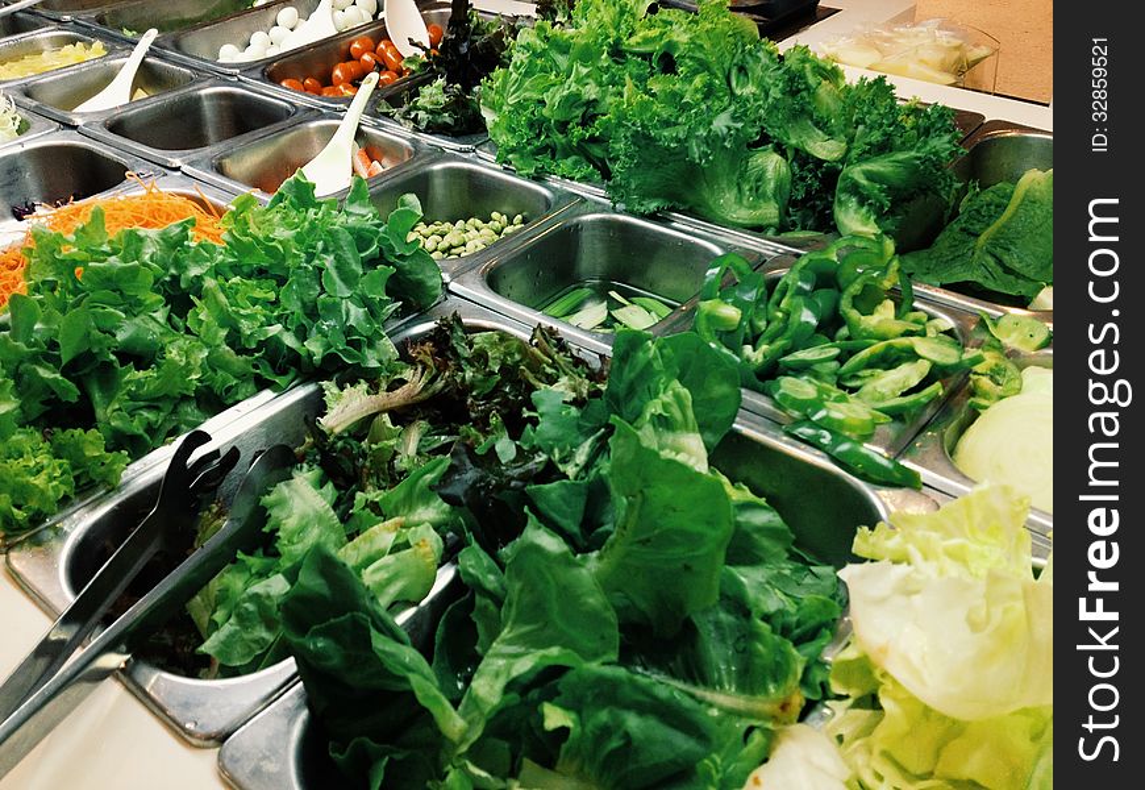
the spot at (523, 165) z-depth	109.5 cm
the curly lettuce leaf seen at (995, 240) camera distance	94.6 cm
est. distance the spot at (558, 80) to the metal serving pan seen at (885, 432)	42.9 cm
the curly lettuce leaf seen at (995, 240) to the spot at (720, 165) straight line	19.1 cm
